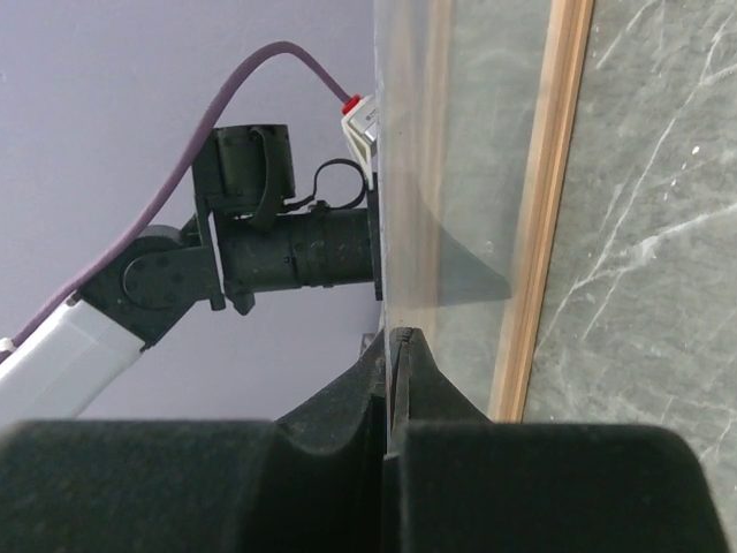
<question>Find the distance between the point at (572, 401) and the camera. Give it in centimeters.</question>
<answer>34.0 centimetres</answer>
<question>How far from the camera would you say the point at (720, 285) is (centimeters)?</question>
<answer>24.0 centimetres</answer>
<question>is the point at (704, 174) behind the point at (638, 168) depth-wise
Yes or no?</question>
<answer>no</answer>
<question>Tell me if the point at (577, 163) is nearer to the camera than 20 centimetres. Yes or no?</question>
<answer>no</answer>
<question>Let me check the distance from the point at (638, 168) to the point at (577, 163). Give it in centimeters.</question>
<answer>5.4 centimetres</answer>
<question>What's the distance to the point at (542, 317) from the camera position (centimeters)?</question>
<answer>37.3 centimetres</answer>
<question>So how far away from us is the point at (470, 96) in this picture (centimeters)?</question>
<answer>39.7 centimetres</answer>
